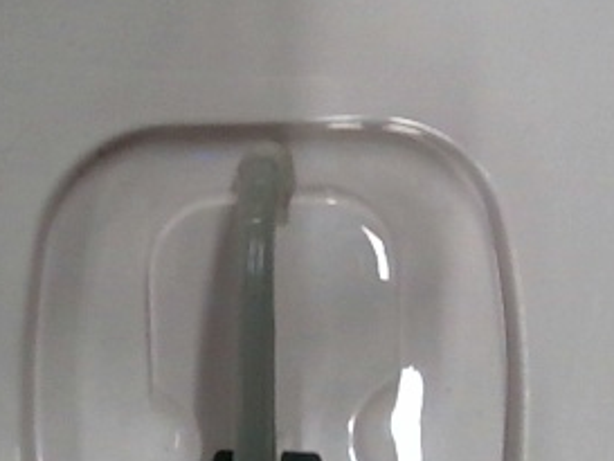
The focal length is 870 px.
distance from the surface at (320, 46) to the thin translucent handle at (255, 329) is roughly 61 millimetres
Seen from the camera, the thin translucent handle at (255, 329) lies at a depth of 174 millimetres.
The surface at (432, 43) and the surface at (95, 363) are 100 millimetres apart.
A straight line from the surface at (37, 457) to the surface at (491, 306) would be 107 millimetres long.
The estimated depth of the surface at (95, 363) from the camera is 190 millimetres.
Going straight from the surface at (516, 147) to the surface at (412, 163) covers 23 millimetres.
